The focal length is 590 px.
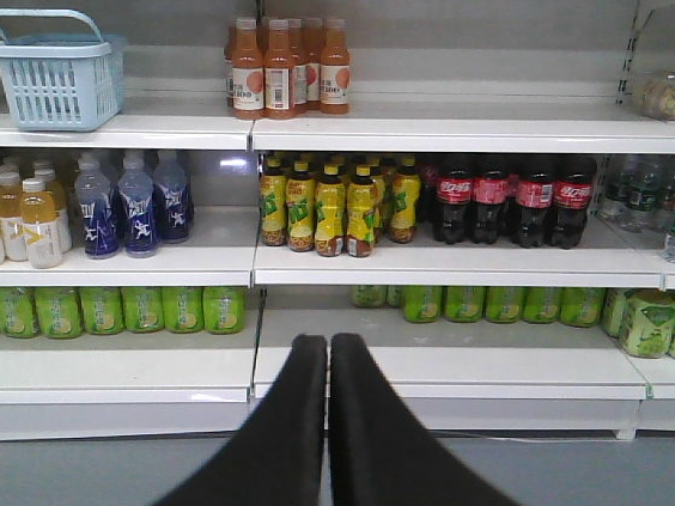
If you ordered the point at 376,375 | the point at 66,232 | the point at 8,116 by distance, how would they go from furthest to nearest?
the point at 66,232 → the point at 8,116 → the point at 376,375

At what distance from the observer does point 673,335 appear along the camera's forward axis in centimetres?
145.6

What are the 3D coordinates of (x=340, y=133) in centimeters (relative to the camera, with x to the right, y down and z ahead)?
(0.6, -23.6, 115.8)

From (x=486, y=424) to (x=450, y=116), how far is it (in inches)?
28.52

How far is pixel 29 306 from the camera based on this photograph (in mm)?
1431

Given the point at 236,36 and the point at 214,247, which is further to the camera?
the point at 214,247

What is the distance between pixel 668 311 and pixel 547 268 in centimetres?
32.8

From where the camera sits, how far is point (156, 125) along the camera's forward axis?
1180mm

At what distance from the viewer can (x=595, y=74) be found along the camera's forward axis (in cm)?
146.3

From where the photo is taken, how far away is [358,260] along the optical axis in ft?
4.35

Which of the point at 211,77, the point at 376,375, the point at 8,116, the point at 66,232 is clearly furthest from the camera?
the point at 211,77

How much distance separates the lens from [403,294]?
1582 mm

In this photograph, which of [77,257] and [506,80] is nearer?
[77,257]

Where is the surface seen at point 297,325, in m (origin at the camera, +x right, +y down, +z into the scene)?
(-0.104, 0.189, 1.532)

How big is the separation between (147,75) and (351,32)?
0.50 metres

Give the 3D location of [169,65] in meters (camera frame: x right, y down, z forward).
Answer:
(-0.406, -0.454, 1.410)

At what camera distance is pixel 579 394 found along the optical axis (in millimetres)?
1381

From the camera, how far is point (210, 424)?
1.38 meters

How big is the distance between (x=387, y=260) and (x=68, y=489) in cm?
82.6

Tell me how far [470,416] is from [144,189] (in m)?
0.91

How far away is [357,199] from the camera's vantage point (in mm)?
1276

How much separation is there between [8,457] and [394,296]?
989mm

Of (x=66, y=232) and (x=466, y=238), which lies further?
(x=466, y=238)
